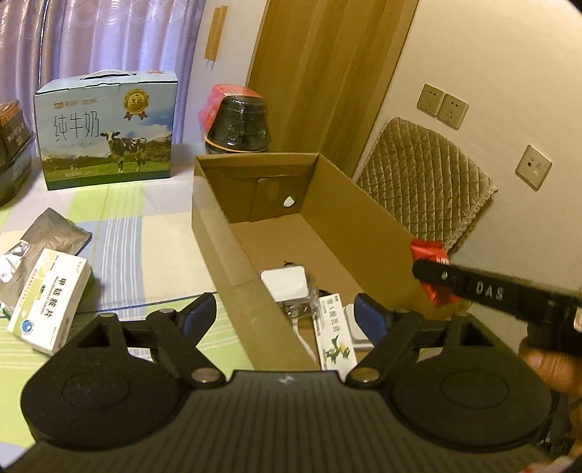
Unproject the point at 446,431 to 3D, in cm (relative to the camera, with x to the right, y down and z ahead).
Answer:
(3.2, 4.0, 3.6)

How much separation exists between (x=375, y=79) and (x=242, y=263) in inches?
32.35

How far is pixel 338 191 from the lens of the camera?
42.3cm

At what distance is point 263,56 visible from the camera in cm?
57.3

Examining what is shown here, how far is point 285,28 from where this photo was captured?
0.539m

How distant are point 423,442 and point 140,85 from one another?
50.7 cm

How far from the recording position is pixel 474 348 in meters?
0.060

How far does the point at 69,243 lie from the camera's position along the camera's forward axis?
29.5 cm

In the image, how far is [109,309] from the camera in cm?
27.5

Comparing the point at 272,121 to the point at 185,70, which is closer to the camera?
the point at 272,121

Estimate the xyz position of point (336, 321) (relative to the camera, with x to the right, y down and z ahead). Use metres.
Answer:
(0.061, 0.110, 0.318)

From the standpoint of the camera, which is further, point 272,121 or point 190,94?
point 190,94

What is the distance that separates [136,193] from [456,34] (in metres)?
0.953

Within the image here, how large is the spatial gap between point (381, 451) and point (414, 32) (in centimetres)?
102.6

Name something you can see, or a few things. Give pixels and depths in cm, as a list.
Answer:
- tabletop (153, 233): 39.0 cm
- milk carton (106, 127): 37.4 cm
- cardboard box (364, 226): 38.9 cm
- dark jar (238, 124): 45.6 cm

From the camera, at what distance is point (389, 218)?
347 millimetres

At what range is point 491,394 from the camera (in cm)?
4.2
